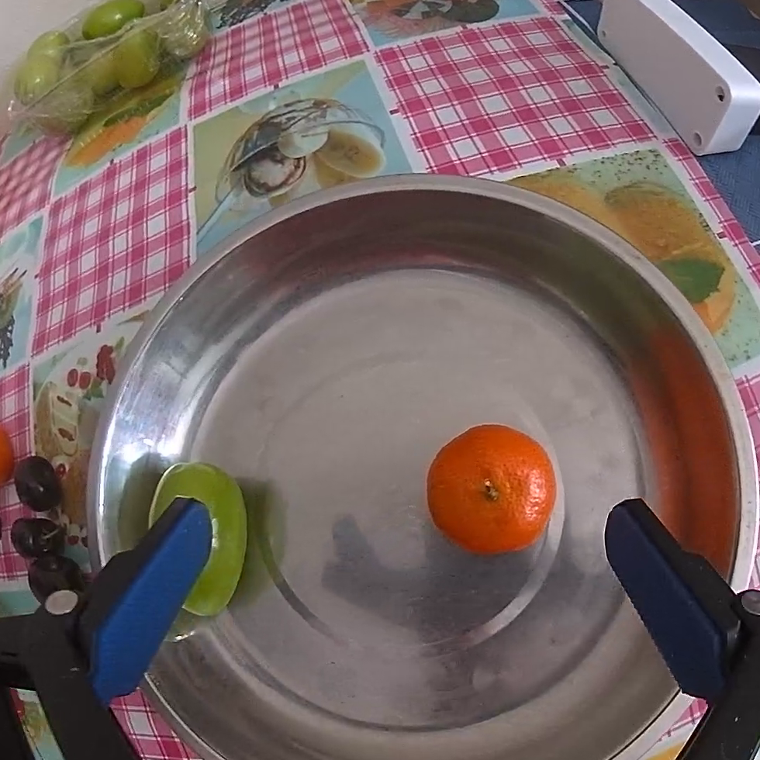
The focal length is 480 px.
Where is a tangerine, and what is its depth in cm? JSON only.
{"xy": [492, 477], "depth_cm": 12.9}
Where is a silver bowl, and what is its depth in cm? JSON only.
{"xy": [380, 669], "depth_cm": 14.6}
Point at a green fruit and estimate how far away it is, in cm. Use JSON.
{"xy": [108, 15], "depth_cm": 25.1}
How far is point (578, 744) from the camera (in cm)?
11.0
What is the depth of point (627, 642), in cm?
13.1
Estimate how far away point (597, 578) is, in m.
0.14
